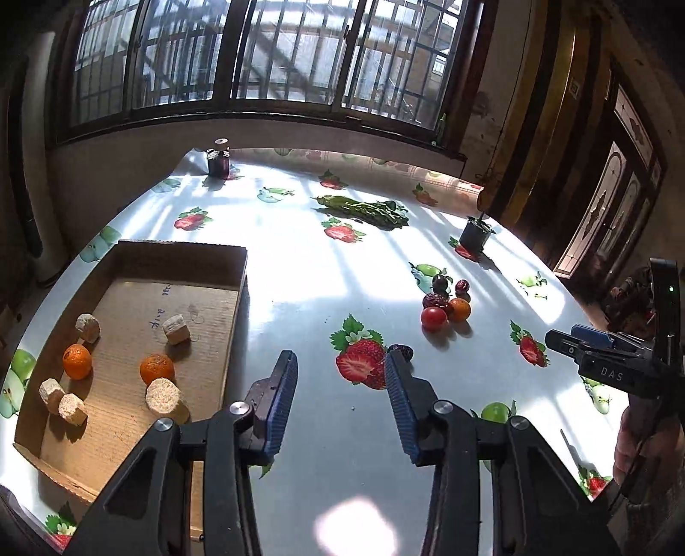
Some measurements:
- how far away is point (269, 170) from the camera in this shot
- approx. 63.4 centimeters
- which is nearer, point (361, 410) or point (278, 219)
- point (361, 410)
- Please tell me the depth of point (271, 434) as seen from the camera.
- approx. 6.9 centimeters
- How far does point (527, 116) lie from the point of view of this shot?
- approx. 97.4 centimeters
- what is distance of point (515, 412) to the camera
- approx. 22.9 centimeters
